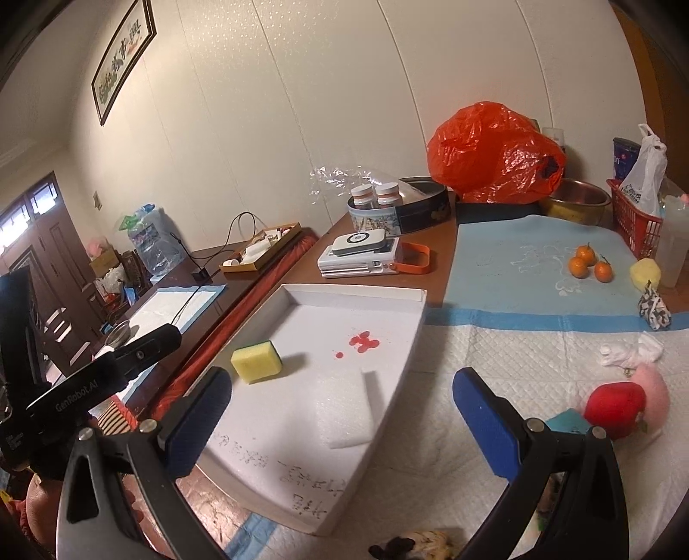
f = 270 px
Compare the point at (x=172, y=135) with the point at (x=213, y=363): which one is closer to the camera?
point at (x=213, y=363)
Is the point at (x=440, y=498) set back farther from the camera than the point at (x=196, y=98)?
No
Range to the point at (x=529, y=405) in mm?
197
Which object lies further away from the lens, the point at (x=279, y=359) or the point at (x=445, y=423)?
point at (x=279, y=359)
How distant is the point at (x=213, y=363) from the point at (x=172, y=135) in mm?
1271
